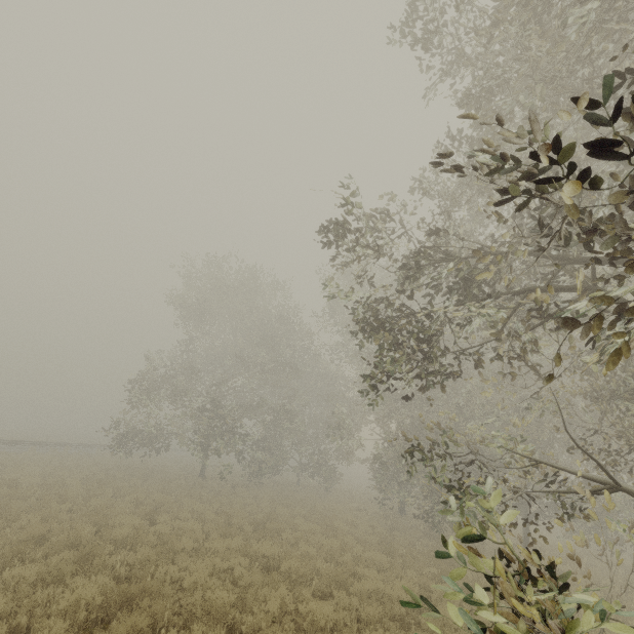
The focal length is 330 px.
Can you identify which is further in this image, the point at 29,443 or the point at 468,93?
the point at 29,443

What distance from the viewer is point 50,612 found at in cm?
584

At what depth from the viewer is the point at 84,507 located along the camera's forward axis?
1204 cm

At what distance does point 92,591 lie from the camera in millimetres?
5954

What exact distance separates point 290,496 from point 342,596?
14.7 metres

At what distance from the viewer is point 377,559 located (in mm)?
10608

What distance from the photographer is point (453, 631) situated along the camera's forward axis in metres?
7.03

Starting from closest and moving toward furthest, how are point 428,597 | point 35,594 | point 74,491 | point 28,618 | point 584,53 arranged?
point 584,53
point 28,618
point 35,594
point 428,597
point 74,491

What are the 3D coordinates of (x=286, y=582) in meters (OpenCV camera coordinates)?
(-0.77, 6.81, 8.32)

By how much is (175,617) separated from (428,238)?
933 centimetres

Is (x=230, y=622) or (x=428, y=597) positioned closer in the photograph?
(x=230, y=622)

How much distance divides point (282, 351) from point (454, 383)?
1238cm

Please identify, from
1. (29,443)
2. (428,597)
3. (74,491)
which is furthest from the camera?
(29,443)

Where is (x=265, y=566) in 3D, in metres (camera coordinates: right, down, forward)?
(-1.52, 7.36, 9.55)

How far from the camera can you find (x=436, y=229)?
591cm

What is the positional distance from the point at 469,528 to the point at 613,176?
3.18 metres

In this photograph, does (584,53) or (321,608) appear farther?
(321,608)

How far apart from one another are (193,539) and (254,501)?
28.3 feet

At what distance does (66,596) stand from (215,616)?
2.62 meters

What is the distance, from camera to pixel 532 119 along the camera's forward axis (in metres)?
1.59

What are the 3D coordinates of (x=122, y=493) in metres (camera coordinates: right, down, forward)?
(-9.21, 8.42, 15.49)

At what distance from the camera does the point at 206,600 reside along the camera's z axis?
6.63 meters

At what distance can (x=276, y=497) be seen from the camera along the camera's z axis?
20836 mm
